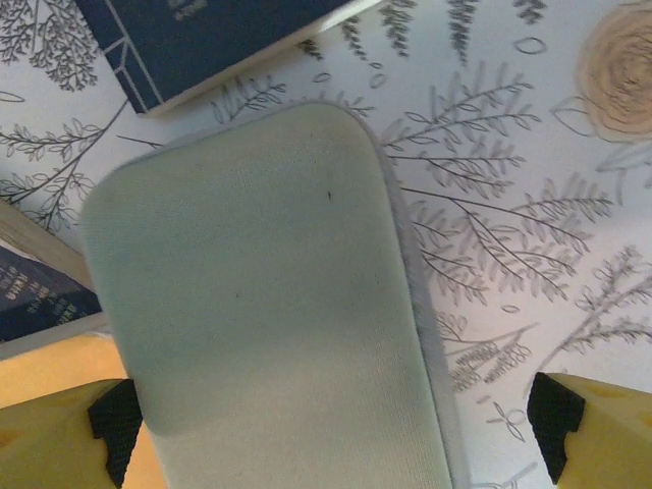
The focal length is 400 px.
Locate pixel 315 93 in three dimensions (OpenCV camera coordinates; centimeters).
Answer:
(-0.4, -4.6, 12.0)

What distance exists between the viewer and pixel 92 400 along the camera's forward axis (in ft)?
0.26

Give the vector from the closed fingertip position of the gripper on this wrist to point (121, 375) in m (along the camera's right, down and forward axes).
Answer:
(-0.060, 0.002, 0.019)

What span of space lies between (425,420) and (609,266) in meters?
0.09

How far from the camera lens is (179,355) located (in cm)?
9.0

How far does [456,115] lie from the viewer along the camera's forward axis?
122mm

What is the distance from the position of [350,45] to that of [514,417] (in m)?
0.14

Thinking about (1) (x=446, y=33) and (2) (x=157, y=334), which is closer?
(2) (x=157, y=334)

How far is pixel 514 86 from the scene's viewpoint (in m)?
0.12

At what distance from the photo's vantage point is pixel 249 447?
3.72 inches

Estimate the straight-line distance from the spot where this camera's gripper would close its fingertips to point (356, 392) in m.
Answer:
0.005

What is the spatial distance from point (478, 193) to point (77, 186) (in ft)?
0.42

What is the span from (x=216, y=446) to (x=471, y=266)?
9.4 cm

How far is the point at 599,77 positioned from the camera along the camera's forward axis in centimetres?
12.0

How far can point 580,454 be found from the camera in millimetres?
77

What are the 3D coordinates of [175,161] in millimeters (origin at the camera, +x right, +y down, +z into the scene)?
(-33, -18, 85)

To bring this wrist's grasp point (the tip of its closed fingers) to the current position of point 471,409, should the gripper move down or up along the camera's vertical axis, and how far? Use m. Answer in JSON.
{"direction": "down", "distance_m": 0.026}

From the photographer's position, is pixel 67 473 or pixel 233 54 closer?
pixel 67 473

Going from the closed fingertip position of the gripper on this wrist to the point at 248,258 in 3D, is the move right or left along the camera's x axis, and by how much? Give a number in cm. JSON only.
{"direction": "left", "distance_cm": 1.9}

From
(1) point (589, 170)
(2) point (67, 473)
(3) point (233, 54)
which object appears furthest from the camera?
(1) point (589, 170)

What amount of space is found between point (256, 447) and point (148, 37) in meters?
0.11

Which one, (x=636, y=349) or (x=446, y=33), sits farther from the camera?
(x=636, y=349)

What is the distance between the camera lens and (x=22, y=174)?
0.407ft

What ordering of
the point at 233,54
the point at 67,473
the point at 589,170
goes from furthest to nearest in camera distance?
the point at 589,170, the point at 233,54, the point at 67,473

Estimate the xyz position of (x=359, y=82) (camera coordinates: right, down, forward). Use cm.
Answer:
(0.9, -4.9, 12.0)

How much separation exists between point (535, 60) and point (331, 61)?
6.2 centimetres

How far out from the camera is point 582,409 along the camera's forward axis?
76 mm
